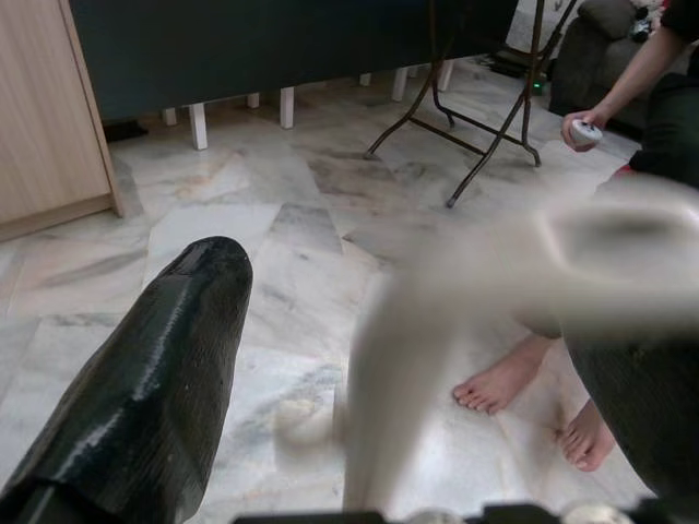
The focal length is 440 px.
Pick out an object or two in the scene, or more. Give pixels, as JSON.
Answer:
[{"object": "blurred handle", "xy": [399, 372]}]

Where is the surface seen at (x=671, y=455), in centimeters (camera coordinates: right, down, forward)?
(4.9, 3.1, 6.8)

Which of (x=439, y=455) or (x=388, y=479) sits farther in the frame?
(x=439, y=455)

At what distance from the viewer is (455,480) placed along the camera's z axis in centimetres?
79.0

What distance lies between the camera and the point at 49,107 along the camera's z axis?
3.225 feet

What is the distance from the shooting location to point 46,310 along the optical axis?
962 millimetres

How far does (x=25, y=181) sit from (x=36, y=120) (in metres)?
0.149

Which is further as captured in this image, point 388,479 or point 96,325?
point 96,325

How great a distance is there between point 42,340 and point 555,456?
106.1 cm

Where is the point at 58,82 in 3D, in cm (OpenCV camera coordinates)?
(-64.4, -38.4, 96.9)

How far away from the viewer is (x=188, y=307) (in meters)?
0.069

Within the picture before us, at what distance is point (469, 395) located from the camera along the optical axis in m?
0.911

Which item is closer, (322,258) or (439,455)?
(439,455)

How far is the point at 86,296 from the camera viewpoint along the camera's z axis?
1006mm

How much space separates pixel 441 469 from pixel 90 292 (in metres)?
0.858

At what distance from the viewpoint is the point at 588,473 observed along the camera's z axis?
0.837m

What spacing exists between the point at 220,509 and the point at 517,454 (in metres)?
0.551

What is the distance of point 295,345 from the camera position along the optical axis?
0.979 metres
